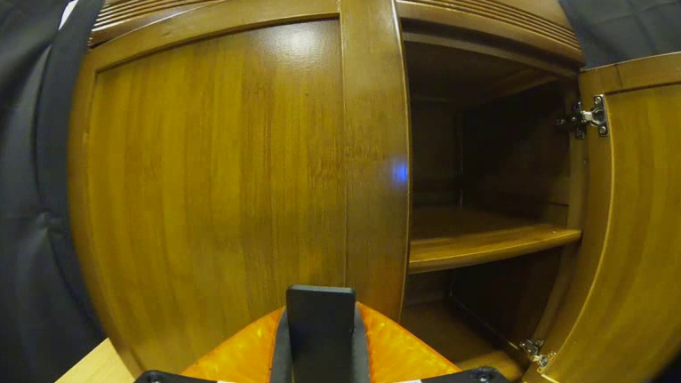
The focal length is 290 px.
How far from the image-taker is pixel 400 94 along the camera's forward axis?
5.56 inches

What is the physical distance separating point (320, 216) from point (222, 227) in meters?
0.060

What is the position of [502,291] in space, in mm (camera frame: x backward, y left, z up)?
(-424, -294, -207)

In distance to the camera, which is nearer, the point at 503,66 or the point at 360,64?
the point at 360,64

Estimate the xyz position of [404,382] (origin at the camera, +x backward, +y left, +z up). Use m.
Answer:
(-0.069, -0.021, -0.068)

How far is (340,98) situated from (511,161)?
1.258ft

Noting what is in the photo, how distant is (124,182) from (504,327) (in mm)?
582

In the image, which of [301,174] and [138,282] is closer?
[301,174]

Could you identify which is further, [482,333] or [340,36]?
[482,333]

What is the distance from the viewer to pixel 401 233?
5.93 inches

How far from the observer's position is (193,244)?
162 millimetres

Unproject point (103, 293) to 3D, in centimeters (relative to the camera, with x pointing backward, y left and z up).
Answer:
(-17.7, 21.3, -11.2)

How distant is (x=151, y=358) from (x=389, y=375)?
0.820ft

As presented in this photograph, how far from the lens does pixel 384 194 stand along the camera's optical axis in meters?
0.150

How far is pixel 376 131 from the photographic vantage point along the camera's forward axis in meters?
0.146

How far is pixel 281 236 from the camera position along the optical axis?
0.157 metres

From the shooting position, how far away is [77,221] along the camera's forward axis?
16.8cm

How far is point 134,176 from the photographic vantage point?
0.536 ft

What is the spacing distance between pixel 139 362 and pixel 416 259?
11.96 inches

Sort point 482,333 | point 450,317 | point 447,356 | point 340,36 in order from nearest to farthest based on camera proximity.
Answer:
point 340,36 < point 447,356 < point 482,333 < point 450,317

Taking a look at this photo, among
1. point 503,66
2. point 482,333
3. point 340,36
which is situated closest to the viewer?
point 340,36

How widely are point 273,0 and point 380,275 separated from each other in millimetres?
197

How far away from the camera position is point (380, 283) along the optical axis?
15.3 cm
